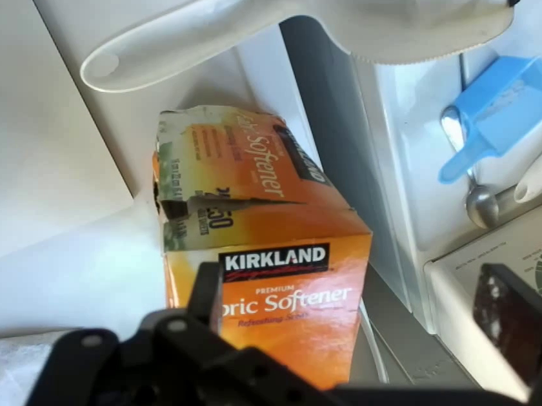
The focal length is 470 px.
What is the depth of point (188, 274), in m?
0.226
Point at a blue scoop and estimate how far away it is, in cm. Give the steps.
Position in the image: (514, 94)
Edges: (464, 91), (514, 144)
Size in pixels = √((514 - 464)² + (144 - 91)²) = 73 px
Physical size ≈ 6.8 cm
Depth = focal length × physical size / size in pixels = 470 × 6.8 / 73 = 43.8 cm
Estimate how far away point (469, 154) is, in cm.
42.8
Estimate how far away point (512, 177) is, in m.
0.521
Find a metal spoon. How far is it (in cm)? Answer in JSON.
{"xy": [479, 202], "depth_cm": 50.7}
